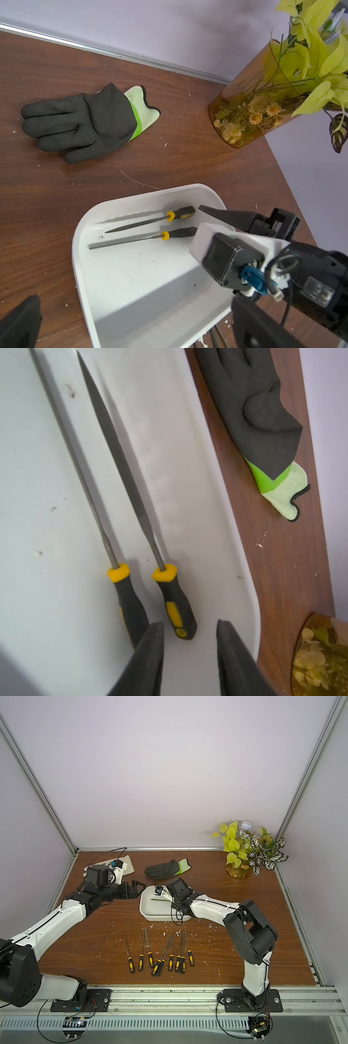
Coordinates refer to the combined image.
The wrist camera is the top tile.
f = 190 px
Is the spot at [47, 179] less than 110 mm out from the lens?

no

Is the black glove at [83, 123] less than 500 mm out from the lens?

yes

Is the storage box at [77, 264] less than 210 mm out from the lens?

yes

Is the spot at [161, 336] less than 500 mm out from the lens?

yes

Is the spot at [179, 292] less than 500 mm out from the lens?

yes

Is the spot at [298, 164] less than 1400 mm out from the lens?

yes

